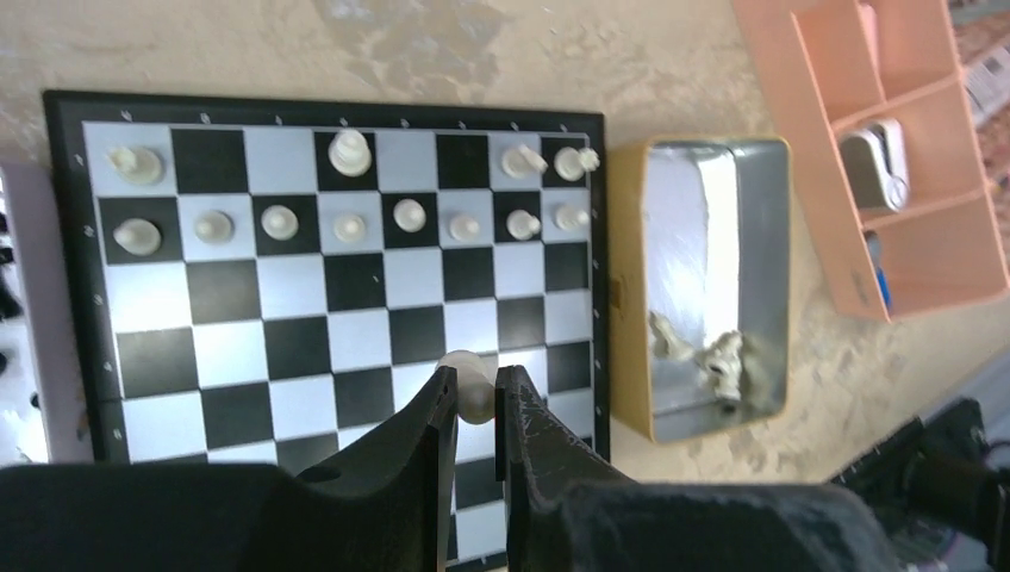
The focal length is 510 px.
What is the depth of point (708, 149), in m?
0.360
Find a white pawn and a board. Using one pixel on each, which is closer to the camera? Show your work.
White pawn: at (138, 237), depth: about 23.3 cm
Board: at (261, 340), depth: about 26.0 cm
Compare the depths: 23.3 < 26.0
Closer: white pawn
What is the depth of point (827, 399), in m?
0.438
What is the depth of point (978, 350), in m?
0.509
